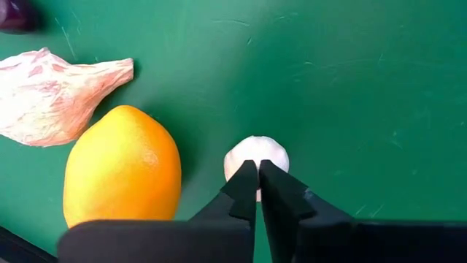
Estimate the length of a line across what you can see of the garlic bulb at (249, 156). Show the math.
True size ~ 3.4 cm
Endpoints: (224, 160), (285, 151)
Size in the image = sqrt((285 - 224)**2 + (160 - 151)**2) = 62 px
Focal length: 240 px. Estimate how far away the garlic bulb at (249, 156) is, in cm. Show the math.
Distance from the camera = focal length * true size / size in the image = 240 * 3.4 / 62 = 13.2 cm
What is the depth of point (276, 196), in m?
0.077
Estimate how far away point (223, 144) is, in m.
0.142
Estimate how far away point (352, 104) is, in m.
0.128
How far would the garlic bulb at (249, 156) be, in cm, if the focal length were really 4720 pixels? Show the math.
Distance from the camera = focal length * true size / size in the image = 4720 * 3.4 / 62 = 258.8 cm
